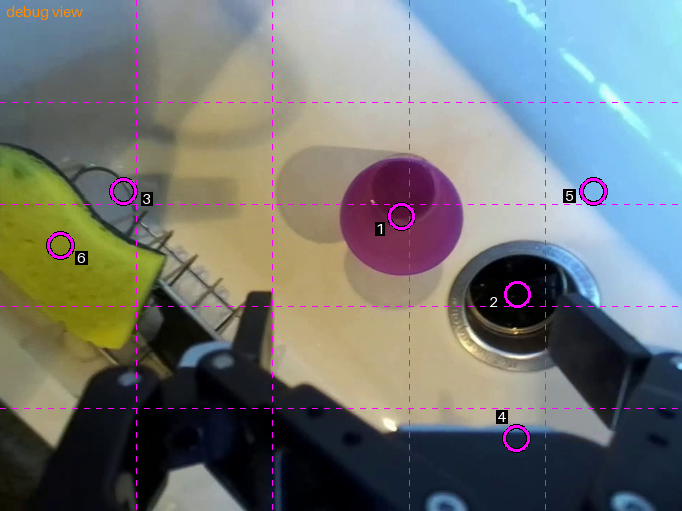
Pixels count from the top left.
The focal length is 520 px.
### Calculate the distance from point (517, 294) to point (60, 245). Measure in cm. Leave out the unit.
33.6

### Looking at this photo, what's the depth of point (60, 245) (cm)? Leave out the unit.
28.1

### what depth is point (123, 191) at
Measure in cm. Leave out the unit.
45.3

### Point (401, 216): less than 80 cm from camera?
Yes.

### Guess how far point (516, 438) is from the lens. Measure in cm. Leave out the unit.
9.6

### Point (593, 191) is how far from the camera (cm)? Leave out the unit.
38.5

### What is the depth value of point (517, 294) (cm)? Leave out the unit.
43.2

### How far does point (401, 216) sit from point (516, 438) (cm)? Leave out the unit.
32.4

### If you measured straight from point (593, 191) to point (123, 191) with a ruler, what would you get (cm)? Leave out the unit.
38.0

